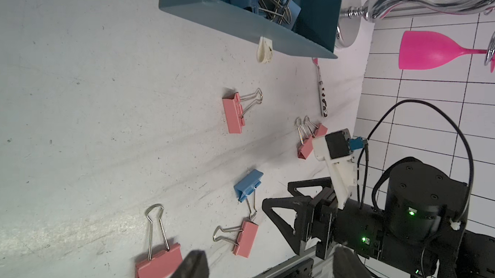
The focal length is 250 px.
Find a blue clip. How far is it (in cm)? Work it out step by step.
Pixel: (245, 187)
Endpoints: (237, 195), (261, 172)
Apparent size = √((261 - 237)² + (195 - 172)²) = 33 px
Real size ≈ 5.4 cm
Distance from the camera = focal length · real size / apparent size = 250 · 5.4 / 33 = 40.9 cm
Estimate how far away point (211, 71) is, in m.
0.322
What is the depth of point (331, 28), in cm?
28.3
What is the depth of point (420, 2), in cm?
48.2
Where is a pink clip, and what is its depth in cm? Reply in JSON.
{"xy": [235, 113], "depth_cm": 34.4}
